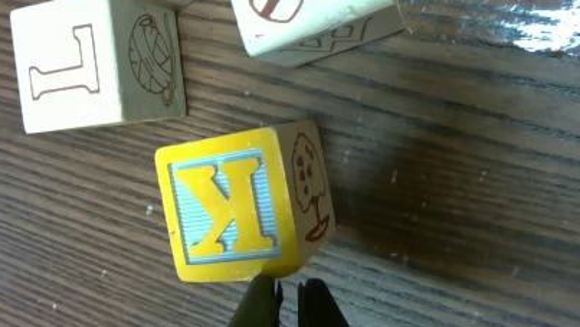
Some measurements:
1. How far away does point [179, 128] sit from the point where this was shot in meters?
0.135 meters.
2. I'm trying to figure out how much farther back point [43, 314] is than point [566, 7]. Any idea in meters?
0.060 meters.
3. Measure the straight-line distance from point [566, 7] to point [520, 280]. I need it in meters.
0.063 meters.
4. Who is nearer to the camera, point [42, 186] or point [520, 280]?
Point [520, 280].
